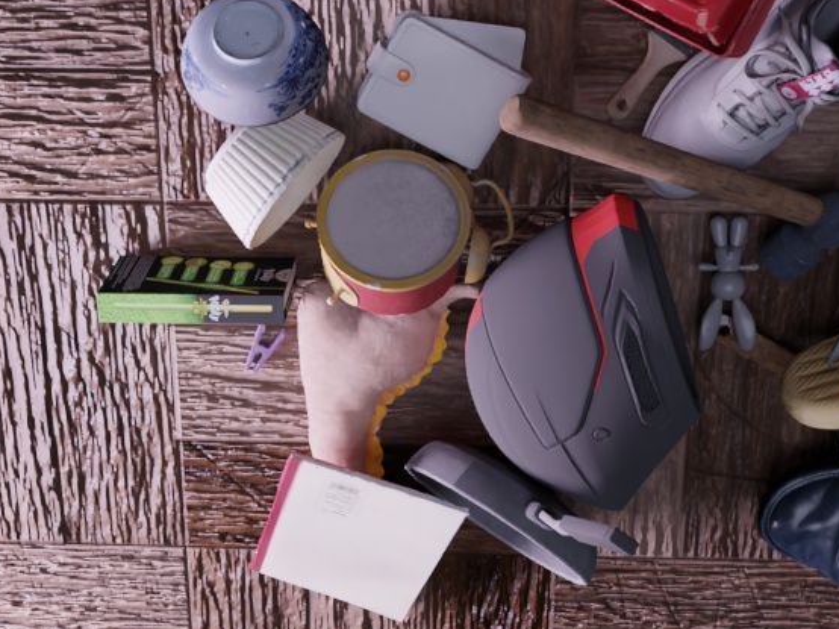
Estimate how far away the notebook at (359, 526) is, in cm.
119.1
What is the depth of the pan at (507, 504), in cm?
106.5
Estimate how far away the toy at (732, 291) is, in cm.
112.9
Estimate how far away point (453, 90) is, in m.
1.060
